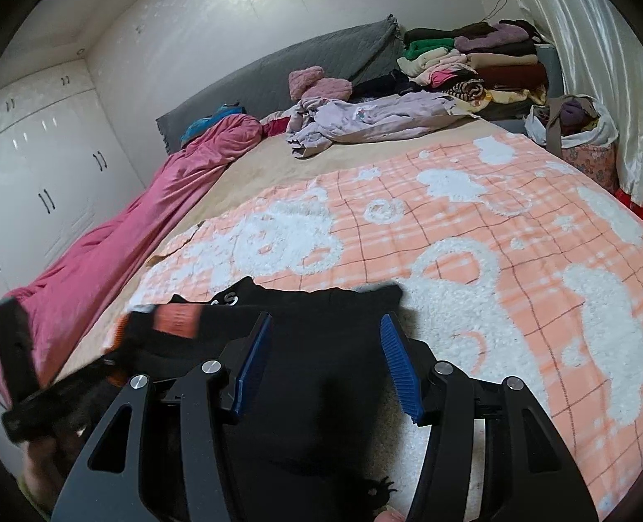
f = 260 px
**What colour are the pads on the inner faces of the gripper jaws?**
The pads are blue.

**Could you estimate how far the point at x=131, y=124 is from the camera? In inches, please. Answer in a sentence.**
The distance from the camera to the point at x=131, y=124 is 72.6 in.

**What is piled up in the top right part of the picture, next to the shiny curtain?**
It is a stack of folded clothes.

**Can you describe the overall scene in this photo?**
A bedroom is shown with a large bed covered by a patterned blanket, with loose garments and a tall stack of folded clothes around it. White cupboards stand along the left wall. In the foreground, two dark gripper jaws reach over a black piece of fabric.

